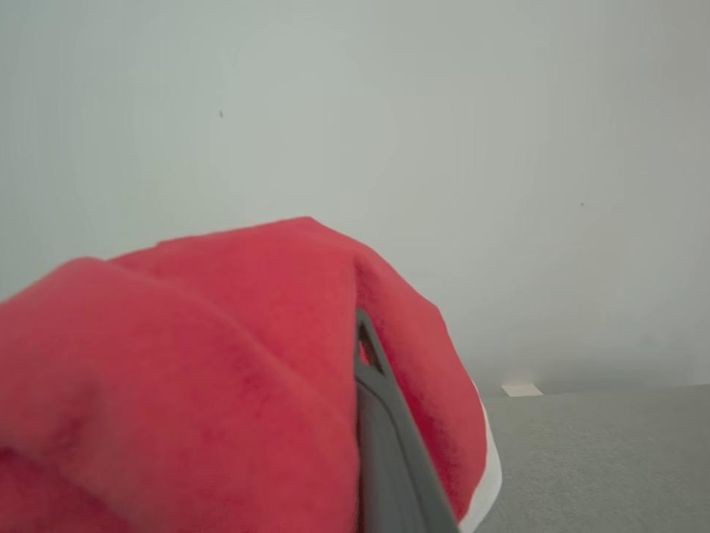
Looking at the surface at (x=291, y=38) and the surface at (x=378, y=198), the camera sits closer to the surface at (x=291, y=38).
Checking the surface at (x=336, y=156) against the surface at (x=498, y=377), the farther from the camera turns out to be the surface at (x=498, y=377).
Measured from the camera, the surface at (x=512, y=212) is 51.5 cm away.
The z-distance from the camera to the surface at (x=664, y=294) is 62.1 cm.
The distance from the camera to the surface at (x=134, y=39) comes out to 36.8 cm.
